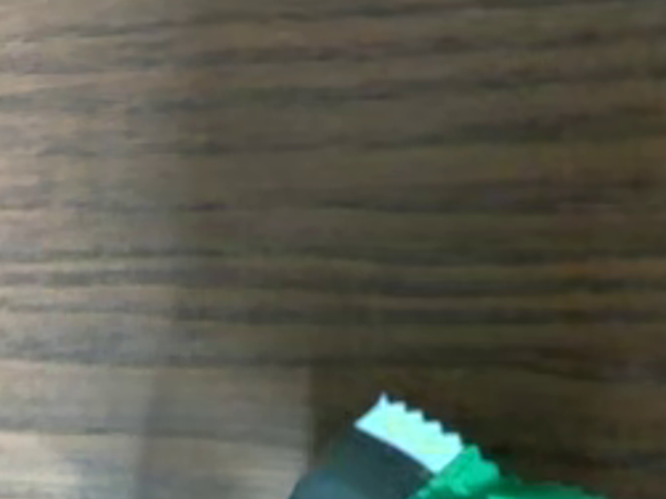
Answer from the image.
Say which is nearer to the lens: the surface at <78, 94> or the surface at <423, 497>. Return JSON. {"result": "surface at <423, 497>"}
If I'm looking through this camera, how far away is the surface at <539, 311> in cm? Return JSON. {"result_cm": 9.4}
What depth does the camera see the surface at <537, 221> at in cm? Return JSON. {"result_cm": 9.3}
